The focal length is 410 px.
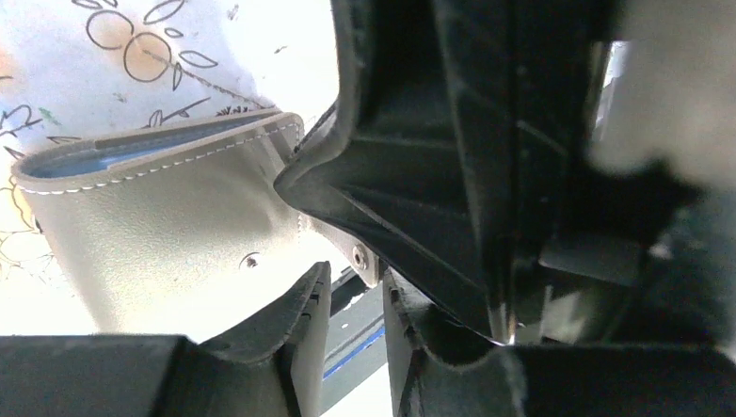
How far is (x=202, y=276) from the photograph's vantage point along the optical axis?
13.3cm

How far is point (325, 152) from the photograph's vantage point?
0.248 ft

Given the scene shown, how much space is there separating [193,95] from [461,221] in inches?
3.42

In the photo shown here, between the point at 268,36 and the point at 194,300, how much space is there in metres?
0.09

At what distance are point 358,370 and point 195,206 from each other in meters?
0.24

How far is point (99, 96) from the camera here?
102 millimetres

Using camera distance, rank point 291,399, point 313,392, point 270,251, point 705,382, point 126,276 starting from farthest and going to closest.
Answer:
point 270,251 > point 126,276 > point 313,392 > point 291,399 > point 705,382

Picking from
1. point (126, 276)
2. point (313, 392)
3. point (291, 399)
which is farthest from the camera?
point (126, 276)

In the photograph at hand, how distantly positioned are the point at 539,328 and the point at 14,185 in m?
0.13

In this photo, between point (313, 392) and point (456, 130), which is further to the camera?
point (313, 392)

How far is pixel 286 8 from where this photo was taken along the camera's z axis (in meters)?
0.12

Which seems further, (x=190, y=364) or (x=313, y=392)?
(x=313, y=392)

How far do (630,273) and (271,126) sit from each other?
0.10 m

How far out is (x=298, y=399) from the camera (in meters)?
0.07

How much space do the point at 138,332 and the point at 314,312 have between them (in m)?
0.07

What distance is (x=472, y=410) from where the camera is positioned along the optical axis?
0.04 metres

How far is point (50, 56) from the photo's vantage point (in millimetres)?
92

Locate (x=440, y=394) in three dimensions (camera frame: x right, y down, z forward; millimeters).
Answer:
(9, 23, 50)

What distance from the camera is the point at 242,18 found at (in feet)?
0.38

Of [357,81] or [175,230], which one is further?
[175,230]

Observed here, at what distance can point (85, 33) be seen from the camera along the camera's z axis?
94 mm

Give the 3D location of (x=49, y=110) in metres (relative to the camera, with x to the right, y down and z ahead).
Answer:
(-0.078, -0.024, 0.097)

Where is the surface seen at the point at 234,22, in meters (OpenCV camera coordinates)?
(-0.038, -0.052, 0.114)
